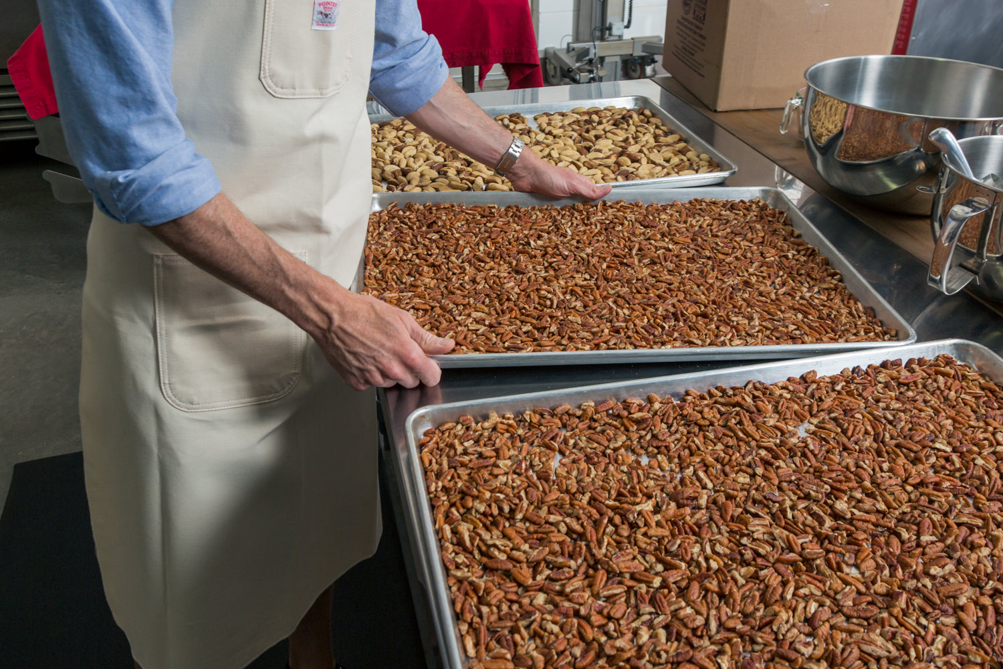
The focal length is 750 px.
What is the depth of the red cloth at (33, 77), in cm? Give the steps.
Opposite edges: (37, 25), (55, 115)
Actual size: about 31.3 cm
Size in pixels = sqrt((55 - 37)^2 + (115 - 25)^2) = 92 px
Distance = focal length * actual size / size in pixels = 750 * 31.3 / 92 = 255.2 cm
